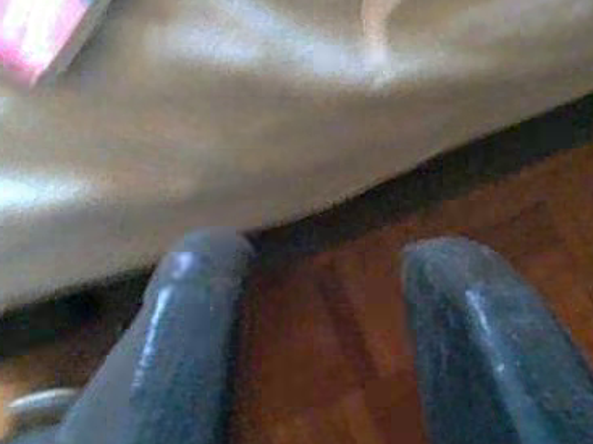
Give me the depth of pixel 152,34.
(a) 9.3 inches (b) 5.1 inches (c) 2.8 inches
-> (a) 9.3 inches
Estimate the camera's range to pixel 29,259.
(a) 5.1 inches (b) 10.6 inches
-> (b) 10.6 inches
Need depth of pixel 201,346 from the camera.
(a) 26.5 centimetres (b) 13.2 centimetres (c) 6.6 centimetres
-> (c) 6.6 centimetres
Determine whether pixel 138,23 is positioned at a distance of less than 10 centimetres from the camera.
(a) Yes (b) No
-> (b) No
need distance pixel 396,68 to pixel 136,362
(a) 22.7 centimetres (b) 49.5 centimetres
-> (a) 22.7 centimetres
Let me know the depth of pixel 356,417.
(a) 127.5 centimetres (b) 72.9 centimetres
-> (b) 72.9 centimetres
